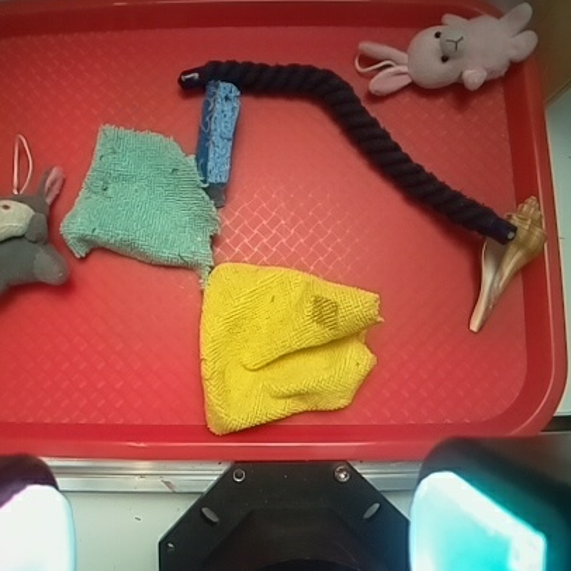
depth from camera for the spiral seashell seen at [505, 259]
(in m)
Around 0.275 metres.

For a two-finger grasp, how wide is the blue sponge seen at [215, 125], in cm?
Around 2.3 centimetres.

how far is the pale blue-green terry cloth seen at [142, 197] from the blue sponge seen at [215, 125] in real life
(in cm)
Around 6.4 centimetres.

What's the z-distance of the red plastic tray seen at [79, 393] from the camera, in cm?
Around 29.2 centimetres.

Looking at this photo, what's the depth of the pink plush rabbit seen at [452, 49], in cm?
Around 28.2 centimetres.

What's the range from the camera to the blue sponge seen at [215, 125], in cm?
Around 28.6 centimetres.

